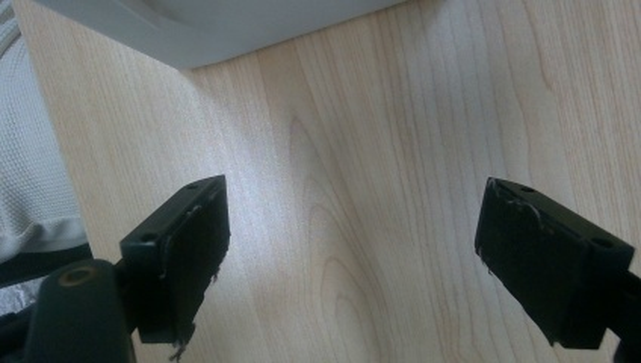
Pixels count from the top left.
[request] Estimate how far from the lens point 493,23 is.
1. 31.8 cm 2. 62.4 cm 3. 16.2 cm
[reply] 3. 16.2 cm
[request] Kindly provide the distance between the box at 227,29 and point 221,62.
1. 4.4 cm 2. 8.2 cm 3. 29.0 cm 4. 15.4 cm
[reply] 1. 4.4 cm
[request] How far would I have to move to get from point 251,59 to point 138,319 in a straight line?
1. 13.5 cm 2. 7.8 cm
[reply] 1. 13.5 cm
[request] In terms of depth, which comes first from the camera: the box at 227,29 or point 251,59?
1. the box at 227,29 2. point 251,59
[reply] 1. the box at 227,29
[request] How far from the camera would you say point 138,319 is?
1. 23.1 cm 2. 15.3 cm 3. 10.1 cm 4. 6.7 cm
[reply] 4. 6.7 cm
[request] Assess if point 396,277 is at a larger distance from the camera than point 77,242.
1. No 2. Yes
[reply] 1. No
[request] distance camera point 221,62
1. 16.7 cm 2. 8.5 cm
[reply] 1. 16.7 cm
